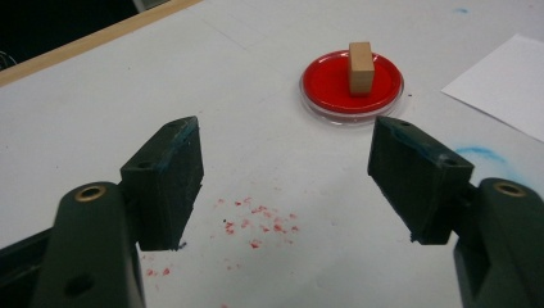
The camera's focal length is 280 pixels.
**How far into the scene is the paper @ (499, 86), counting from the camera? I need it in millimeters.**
212 millimeters.

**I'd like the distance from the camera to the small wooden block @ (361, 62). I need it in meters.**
0.195 meters.

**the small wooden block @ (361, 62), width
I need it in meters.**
0.016 meters.

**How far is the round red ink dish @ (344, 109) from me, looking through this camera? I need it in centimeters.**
20.1 centimeters.

